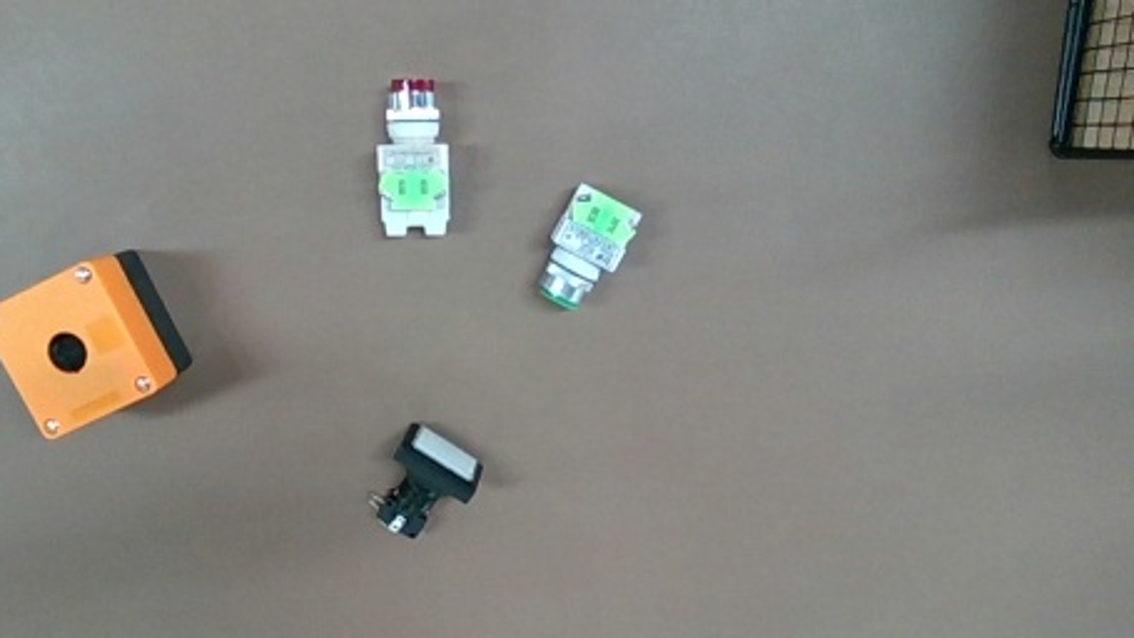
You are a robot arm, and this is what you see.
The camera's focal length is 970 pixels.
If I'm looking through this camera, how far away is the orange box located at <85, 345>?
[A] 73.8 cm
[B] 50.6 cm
[B] 50.6 cm
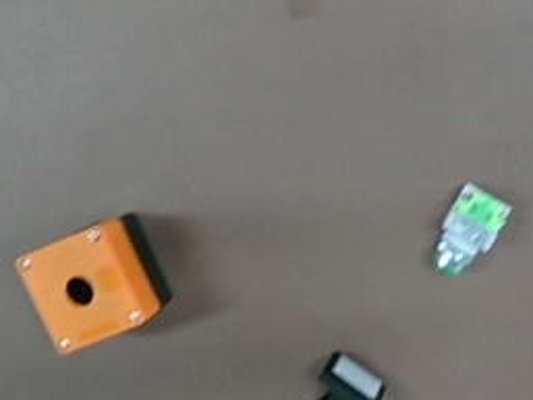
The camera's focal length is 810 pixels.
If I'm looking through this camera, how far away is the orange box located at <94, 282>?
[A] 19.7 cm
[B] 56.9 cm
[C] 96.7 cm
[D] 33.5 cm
[B] 56.9 cm
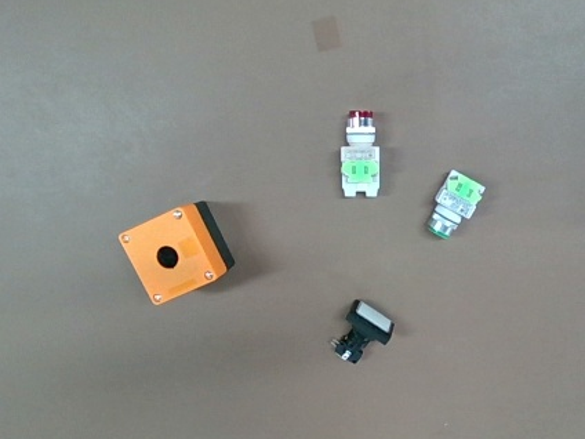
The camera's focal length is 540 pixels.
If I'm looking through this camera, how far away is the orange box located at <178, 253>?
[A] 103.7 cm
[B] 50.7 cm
[B] 50.7 cm
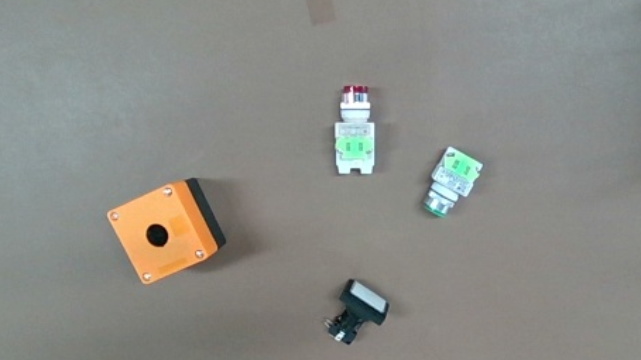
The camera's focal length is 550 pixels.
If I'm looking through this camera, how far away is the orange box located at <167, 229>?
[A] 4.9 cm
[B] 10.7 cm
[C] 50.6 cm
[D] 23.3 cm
[C] 50.6 cm
